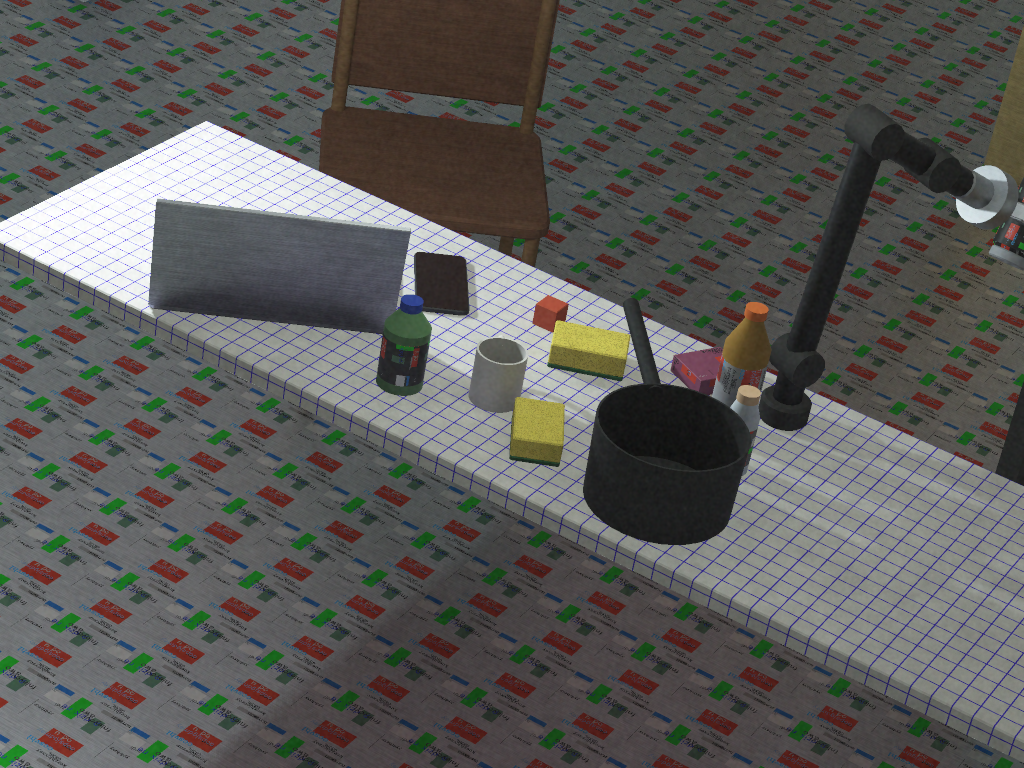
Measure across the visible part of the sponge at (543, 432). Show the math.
Actual size ≈ 6.8 cm
Endpoints: (511, 428), (563, 435)
Size in pixels = sqrt((563 - 511)^2 + (435 - 428)^2) = 52 px
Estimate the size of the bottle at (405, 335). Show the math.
Actual size ≈ 13.8 cm
Endpoints: (397, 394), (412, 295)
Size in pixels = sqrt((412 - 397)^2 + (394 - 295)^2) = 100 px
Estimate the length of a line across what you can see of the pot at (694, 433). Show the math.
Actual size ≈ 20.1 cm
Endpoints: (597, 409), (749, 447)
Size in pixels = sqrt((749 - 597)^2 + (447 - 409)^2) = 157 px
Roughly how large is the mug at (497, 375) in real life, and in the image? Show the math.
Actual size ≈ 10.4 cm
Endpoints: (491, 411), (504, 338)
Size in pixels = sqrt((504 - 491)^2 + (411 - 338)^2) = 74 px
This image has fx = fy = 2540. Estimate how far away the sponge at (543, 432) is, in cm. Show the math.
Distance from the camera = focal length * actual size / size in pixels = 2540 * 6.8 / 52 = 332.2 cm
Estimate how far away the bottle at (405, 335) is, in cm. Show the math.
Distance from the camera = focal length * actual size / size in pixels = 2540 * 13.8 / 100 = 350.5 cm
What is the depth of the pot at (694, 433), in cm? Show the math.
Distance from the camera = focal length * actual size / size in pixels = 2540 * 20.1 / 157 = 325.2 cm
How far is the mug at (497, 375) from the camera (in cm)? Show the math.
Distance from the camera = focal length * actual size / size in pixels = 2540 * 10.4 / 74 = 357.0 cm
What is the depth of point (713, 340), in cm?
543.4
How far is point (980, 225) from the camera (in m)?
3.461
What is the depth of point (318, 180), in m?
3.869
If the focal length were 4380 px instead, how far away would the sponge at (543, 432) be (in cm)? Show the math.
Distance from the camera = focal length * actual size / size in pixels = 4380 * 6.8 / 52 = 572.8 cm
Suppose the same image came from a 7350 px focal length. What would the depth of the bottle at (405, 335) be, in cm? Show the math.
Distance from the camera = focal length * actual size / size in pixels = 7350 * 13.8 / 100 = 1014.3 cm
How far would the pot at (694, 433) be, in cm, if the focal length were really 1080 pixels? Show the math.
Distance from the camera = focal length * actual size / size in pixels = 1080 * 20.1 / 157 = 138.3 cm
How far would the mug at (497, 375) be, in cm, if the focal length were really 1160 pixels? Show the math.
Distance from the camera = focal length * actual size / size in pixels = 1160 * 10.4 / 74 = 163.0 cm
